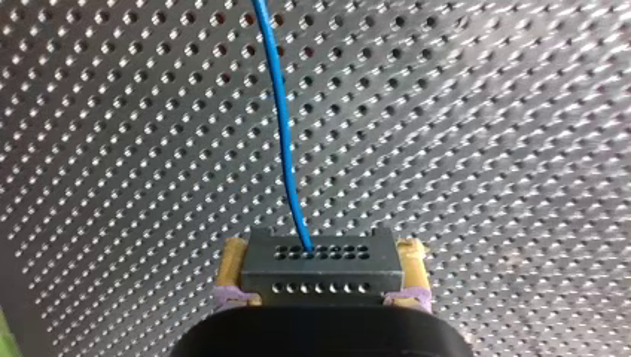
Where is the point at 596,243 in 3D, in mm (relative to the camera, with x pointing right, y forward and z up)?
(229, 369, -43)

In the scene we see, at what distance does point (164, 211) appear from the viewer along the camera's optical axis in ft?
1.258

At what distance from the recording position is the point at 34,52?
1.050ft

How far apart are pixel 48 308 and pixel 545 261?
18.69 inches

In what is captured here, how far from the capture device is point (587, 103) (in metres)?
0.311

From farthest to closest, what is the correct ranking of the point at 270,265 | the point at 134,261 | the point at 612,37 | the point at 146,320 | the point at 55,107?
the point at 146,320 > the point at 134,261 > the point at 55,107 > the point at 612,37 > the point at 270,265

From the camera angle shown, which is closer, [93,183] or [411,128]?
[411,128]

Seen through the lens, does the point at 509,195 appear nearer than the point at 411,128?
No

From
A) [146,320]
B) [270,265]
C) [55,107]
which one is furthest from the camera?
[146,320]

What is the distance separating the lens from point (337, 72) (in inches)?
12.28

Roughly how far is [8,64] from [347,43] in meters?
0.246

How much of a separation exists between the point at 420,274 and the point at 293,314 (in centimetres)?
5.0

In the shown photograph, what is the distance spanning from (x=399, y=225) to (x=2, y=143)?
1.080 ft

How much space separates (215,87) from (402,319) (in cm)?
27.7

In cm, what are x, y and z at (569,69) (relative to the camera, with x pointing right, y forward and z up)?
(16.8, 30.0, 8.1)

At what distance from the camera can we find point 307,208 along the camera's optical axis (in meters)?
0.372

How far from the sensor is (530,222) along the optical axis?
0.363 meters

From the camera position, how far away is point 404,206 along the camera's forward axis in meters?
0.367

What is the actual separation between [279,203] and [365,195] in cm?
7.2

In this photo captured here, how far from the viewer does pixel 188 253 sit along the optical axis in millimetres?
405

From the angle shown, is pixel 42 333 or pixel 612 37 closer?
pixel 612 37

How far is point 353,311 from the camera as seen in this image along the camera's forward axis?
82 millimetres

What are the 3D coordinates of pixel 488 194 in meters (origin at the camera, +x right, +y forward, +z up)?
(0.135, 0.352, -0.002)
